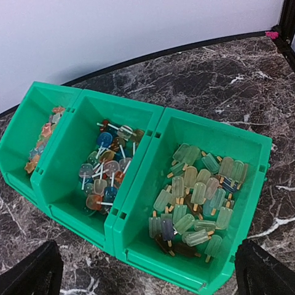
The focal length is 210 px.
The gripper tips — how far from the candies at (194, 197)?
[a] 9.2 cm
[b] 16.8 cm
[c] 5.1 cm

b

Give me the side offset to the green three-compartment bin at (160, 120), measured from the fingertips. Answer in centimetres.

1.2 cm to the right.

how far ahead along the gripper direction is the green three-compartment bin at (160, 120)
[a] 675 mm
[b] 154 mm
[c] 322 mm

b

